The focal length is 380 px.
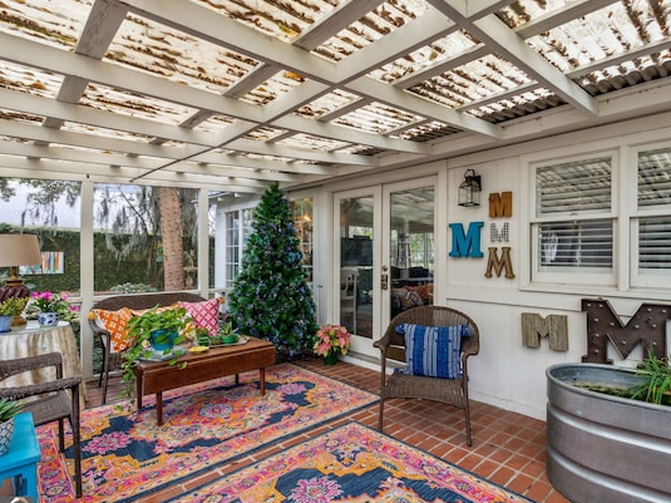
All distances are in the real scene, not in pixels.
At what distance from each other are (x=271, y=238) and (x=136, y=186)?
1832 mm

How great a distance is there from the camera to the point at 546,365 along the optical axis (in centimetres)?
320

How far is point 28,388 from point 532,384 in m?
3.67

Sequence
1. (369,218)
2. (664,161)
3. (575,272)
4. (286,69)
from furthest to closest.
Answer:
(369,218), (575,272), (664,161), (286,69)

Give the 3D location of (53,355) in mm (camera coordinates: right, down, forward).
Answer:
(-2046, 760, 2888)

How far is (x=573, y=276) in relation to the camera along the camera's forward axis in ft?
10.3

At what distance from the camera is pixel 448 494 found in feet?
7.29

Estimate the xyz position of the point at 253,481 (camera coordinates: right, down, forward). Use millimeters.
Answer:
(-509, 1451, 2430)

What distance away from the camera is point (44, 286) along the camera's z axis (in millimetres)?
4611

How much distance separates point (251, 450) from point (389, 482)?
1.04 m

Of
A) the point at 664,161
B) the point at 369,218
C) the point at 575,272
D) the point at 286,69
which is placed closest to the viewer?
the point at 286,69

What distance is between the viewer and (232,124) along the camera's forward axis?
3119 millimetres

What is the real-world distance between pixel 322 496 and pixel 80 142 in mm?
3352

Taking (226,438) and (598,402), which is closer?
(598,402)

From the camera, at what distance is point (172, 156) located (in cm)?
382

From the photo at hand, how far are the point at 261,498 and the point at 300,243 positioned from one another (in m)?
3.91

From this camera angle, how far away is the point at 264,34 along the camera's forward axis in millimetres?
1831

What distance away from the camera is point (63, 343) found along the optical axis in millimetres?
3537

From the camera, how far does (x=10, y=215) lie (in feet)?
14.6

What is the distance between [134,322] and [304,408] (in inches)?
65.0

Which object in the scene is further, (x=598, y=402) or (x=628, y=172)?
(x=628, y=172)

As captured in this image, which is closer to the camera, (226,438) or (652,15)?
(652,15)

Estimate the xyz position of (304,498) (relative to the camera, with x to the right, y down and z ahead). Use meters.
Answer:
(-0.18, 1.45, 2.24)
